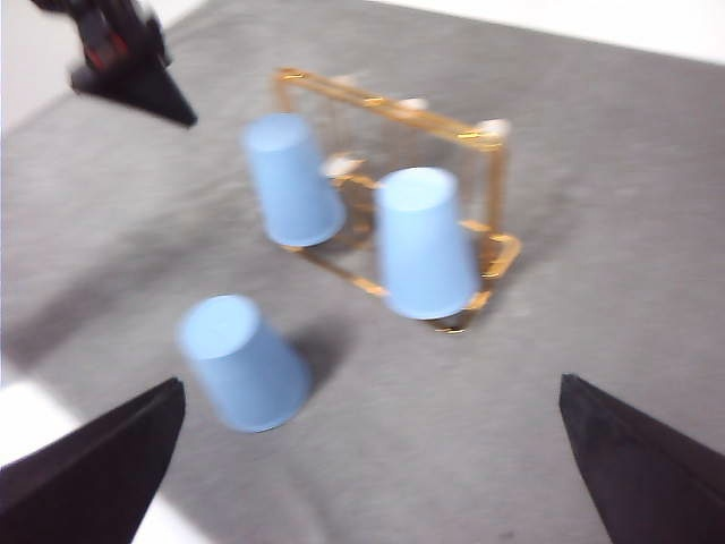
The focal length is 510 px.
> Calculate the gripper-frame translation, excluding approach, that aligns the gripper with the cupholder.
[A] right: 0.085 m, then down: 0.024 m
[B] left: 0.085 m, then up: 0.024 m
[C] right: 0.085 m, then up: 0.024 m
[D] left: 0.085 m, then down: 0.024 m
C
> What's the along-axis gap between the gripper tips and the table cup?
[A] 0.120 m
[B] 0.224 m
B
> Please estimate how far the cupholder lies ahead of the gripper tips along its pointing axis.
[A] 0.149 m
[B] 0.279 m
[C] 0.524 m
B
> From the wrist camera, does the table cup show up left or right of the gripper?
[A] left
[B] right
A
